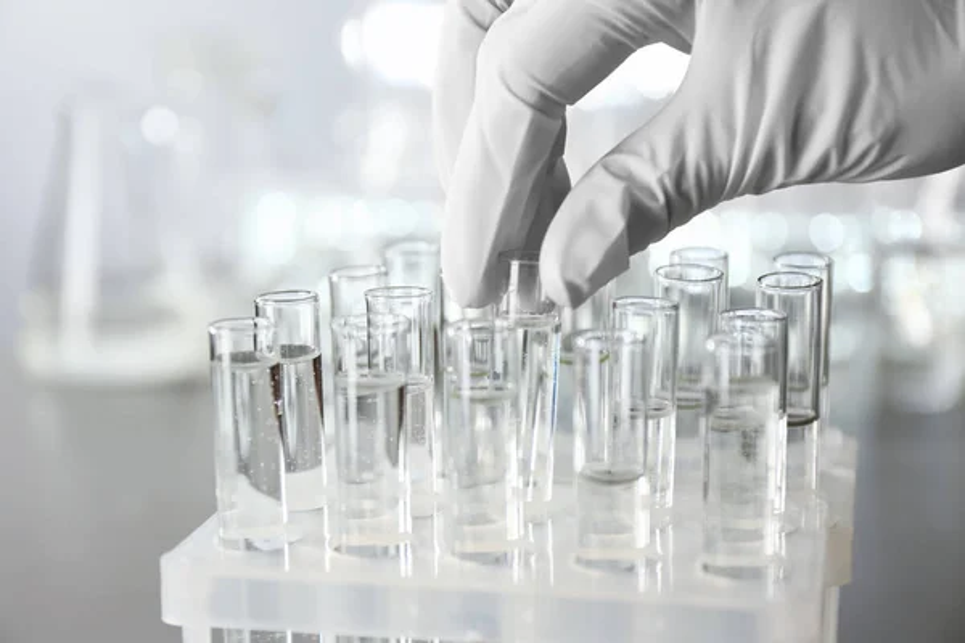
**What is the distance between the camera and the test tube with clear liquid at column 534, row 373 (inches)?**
About 13.9 in from the camera.

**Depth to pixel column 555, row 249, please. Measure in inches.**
That's 14.4 in.

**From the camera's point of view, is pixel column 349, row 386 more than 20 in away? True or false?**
False.

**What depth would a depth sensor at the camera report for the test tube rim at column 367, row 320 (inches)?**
It's about 13.8 in away.

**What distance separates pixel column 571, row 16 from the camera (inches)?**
Pixel column 571, row 16 sits about 15.1 in away.

